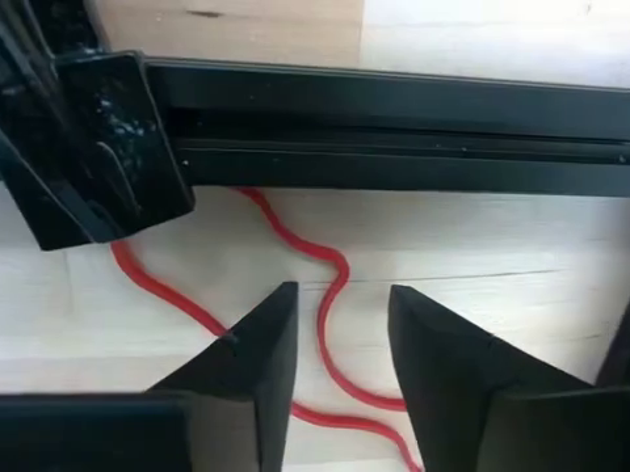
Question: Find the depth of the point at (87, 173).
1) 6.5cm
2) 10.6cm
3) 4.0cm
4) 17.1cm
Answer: 1

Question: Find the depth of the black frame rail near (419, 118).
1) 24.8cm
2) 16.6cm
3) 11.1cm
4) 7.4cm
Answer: 4

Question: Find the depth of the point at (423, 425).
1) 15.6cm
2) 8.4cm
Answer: 2

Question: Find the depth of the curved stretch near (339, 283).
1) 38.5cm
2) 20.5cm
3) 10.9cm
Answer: 3

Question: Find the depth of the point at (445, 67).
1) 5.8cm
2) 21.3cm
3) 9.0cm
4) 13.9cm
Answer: 3

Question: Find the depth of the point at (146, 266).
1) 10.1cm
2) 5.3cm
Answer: 1

